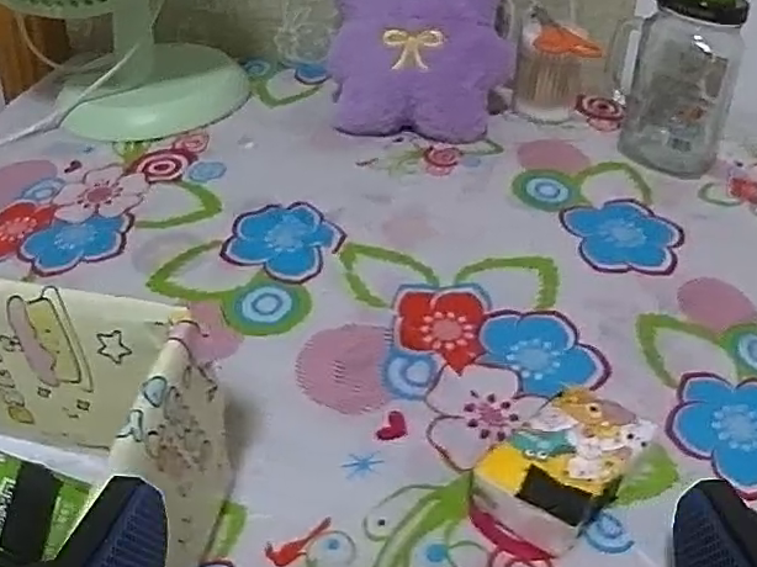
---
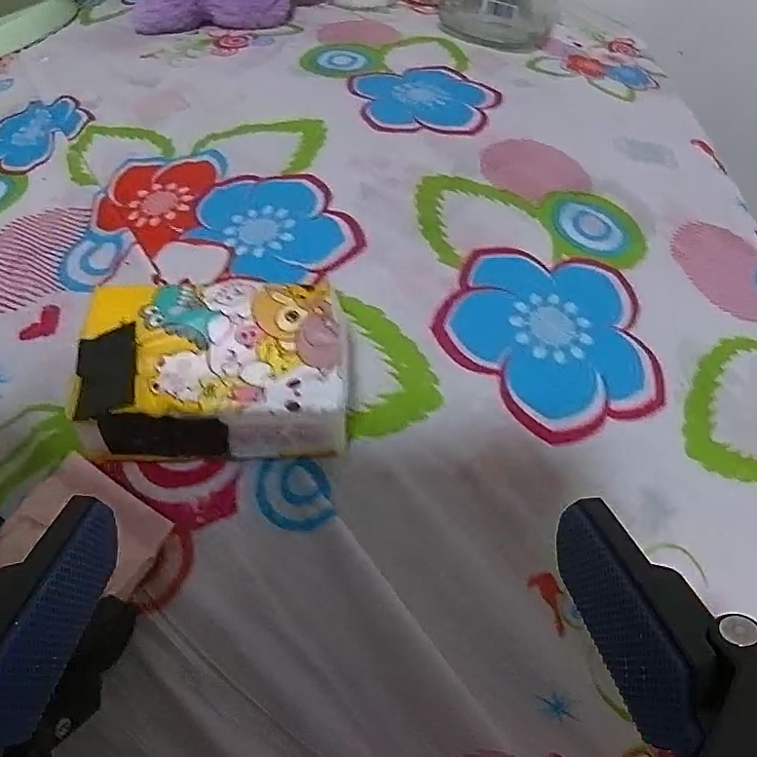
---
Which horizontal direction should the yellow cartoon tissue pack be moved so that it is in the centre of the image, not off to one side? Right
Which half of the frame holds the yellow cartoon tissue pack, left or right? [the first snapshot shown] Right
